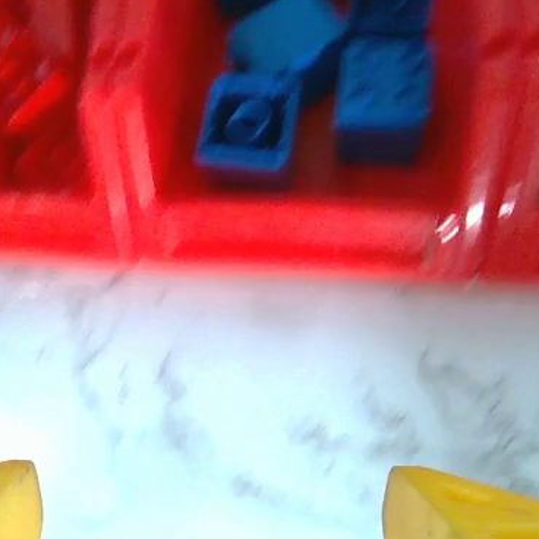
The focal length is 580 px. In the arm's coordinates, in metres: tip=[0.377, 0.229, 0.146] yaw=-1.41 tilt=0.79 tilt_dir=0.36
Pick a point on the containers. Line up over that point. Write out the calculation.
Containers: pixel (3, 230)
Going straight down, the gripper lands at: (283, 483)
Error right in the picture ≈ -0.102 m
Error up in the picture ≈ 0.094 m
Picture right, in the arm's axes = (cos(yaw), sin(yaw)) = (cos(-1.41), sin(-1.41)) = (0.160, -0.987)
Picture up, in the arm's axes = (-sin(yaw), cos(yaw)) = (0.987, 0.160)
Move = error right × picture right + error up × picture up = -0.102 × (0.160, -0.987) + 0.094 × (0.987, 0.160) = (0.076, 0.116) m
Target = tip + move = (0.377, 0.229) + (0.076, 0.116) = (0.453, 0.345) m
Length of the move = √(0.076² + 0.116²) = 0.139 m
Lined up before moving (within 0.02 m)? 0.139 ≥ 0.02, so no
